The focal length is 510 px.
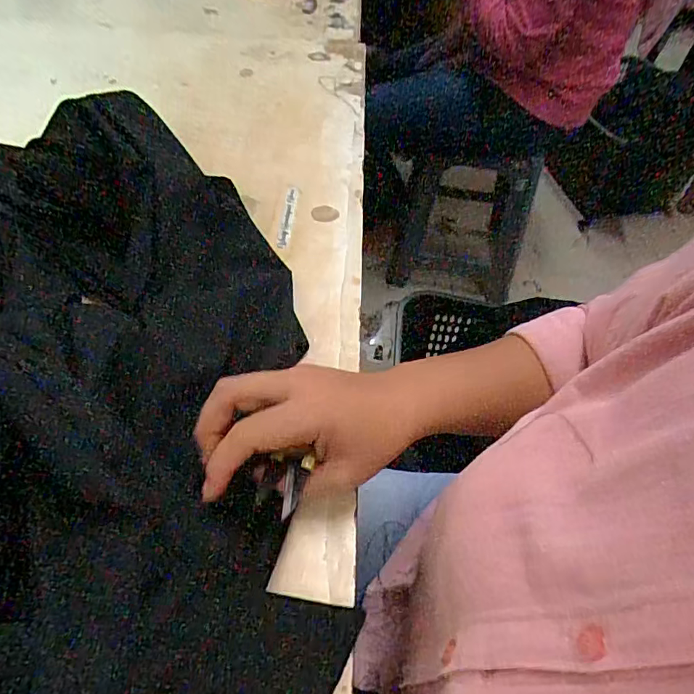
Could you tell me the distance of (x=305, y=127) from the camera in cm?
56.3

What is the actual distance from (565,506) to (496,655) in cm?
7.0

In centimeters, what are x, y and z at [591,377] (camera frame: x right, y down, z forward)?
(12.7, 1.6, 26.2)

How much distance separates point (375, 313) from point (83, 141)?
0.966 meters

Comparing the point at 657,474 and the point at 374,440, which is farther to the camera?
the point at 374,440

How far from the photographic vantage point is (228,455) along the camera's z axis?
0.265m

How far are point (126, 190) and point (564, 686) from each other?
407mm

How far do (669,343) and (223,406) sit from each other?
0.218 m

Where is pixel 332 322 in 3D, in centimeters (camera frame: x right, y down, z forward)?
(-1.2, -1.9, 40.2)

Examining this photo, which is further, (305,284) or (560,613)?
(305,284)

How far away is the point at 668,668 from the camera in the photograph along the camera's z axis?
159mm

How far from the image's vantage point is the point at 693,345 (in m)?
0.214

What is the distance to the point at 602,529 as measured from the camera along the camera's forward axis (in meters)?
0.202

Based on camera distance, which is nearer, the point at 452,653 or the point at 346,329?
the point at 452,653

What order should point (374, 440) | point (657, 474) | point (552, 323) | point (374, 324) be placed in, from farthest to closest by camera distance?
point (374, 324) > point (552, 323) > point (374, 440) > point (657, 474)

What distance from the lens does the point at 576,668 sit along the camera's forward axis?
184 millimetres

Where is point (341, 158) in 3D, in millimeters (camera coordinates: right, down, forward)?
(-6, -201, 546)

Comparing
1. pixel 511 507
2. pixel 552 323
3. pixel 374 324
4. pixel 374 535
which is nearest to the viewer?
pixel 511 507

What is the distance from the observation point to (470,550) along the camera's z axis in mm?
251

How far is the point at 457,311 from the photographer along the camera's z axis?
3.285 feet

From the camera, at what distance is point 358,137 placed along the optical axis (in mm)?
562

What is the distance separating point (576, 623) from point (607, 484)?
0.185 feet

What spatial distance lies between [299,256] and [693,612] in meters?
0.359
